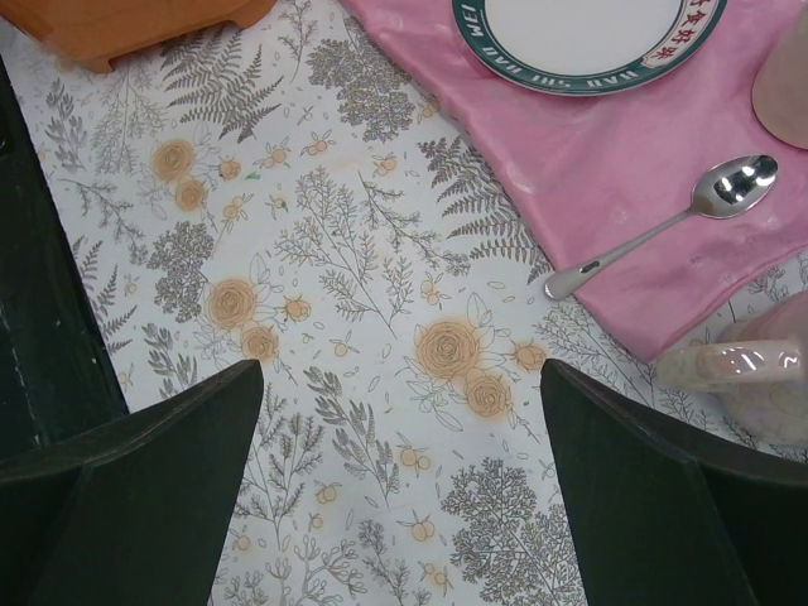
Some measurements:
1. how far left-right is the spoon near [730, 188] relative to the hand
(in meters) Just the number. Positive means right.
+0.213
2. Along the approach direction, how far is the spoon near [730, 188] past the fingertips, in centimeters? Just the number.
18.5
